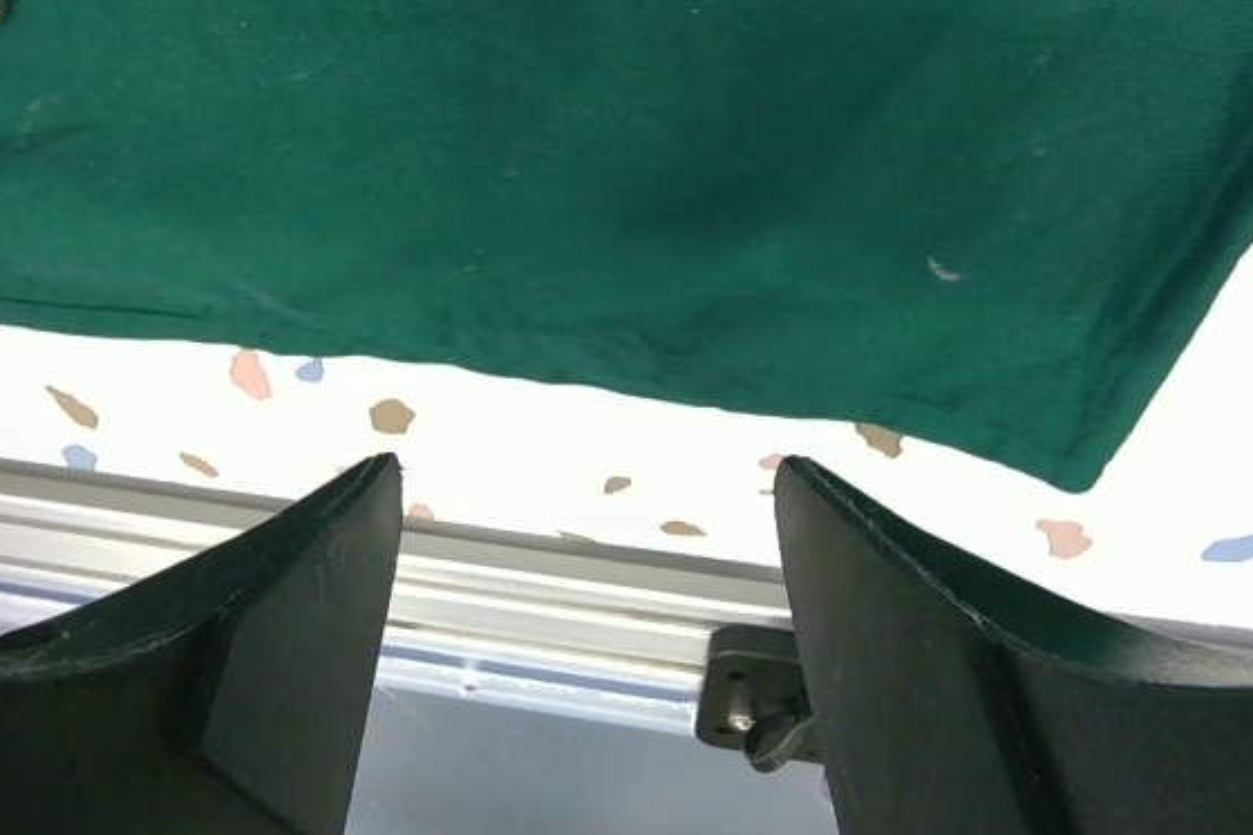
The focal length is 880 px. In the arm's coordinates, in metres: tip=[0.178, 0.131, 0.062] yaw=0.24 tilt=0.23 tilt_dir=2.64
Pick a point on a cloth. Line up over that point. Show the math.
Cloth: pixel (882, 119)
Where the gripper would land: (631, 291)
Error right in the image: about 0.043 m
Error up in the image: about 0.044 m
Image right, in the arm's axes = (cos(yaw), sin(yaw)) = (cos(0.24), sin(0.24)) = (0.971, 0.238)
Image up, in the arm's axes = (-sin(yaw), cos(yaw)) = (-0.238, 0.971)
Move = error right * image right + error up * image up = 0.043 * (0.971, 0.238) + 0.044 * (-0.238, 0.971) = (0.031, 0.053) m
Target = tip + move = (0.178, 0.131) + (0.031, 0.053) = (0.209, 0.184) m
Distance to move = sqrt(0.031^2 + 0.053^2) = 0.061 m
Already lined up (within 0.02 m)? 0.061 >= 0.02, so no
